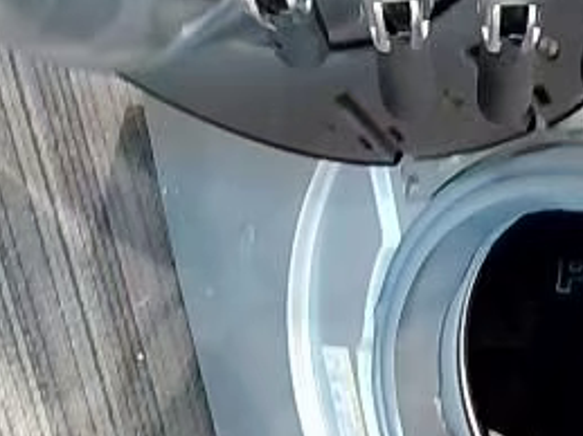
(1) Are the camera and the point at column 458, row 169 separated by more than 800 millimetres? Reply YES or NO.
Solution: NO
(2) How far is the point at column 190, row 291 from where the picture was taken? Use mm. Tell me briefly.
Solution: Approximately 637 millimetres.
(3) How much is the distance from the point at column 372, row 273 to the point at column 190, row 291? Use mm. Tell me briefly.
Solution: approx 229 millimetres
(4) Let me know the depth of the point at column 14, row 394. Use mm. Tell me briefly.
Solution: I'd estimate 592 millimetres.
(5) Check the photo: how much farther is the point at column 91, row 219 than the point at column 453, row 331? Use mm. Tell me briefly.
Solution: 153 millimetres behind.
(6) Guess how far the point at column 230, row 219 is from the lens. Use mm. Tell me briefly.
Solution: The point at column 230, row 219 sits about 565 millimetres away.
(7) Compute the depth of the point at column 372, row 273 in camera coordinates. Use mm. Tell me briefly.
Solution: 454 millimetres or so.
